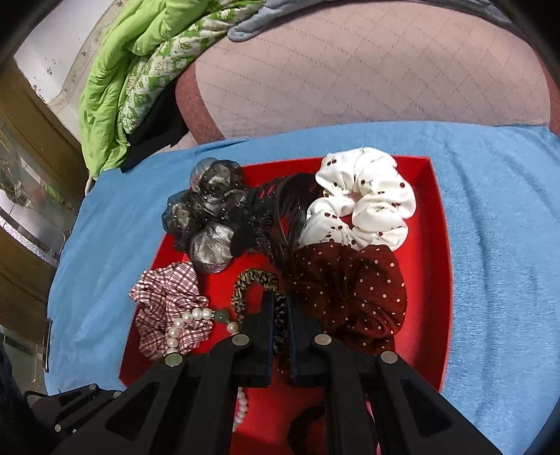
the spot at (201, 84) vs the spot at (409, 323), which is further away spot at (201, 84)
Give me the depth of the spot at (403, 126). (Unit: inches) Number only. 8.3
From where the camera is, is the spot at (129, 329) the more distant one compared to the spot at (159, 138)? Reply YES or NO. NO.
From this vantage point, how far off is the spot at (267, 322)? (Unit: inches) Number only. 3.7
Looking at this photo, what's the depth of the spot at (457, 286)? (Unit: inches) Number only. 4.2
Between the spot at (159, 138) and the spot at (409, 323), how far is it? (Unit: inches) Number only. 22.4
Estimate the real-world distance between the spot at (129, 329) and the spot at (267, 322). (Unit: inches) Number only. 6.0
